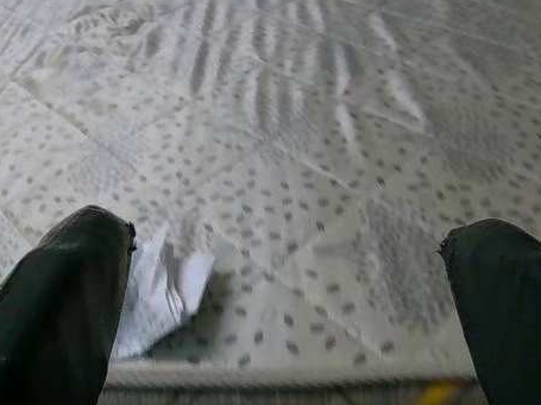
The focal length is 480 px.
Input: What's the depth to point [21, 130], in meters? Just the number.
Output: 0.459
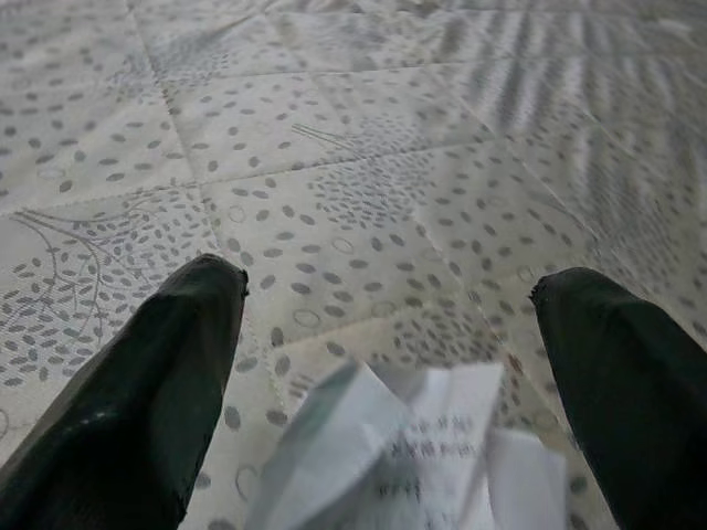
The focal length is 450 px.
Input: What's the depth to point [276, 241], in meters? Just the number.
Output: 0.216
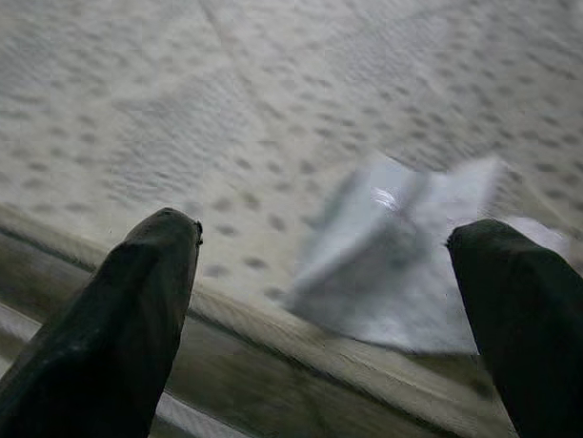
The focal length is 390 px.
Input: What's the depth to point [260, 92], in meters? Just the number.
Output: 0.237
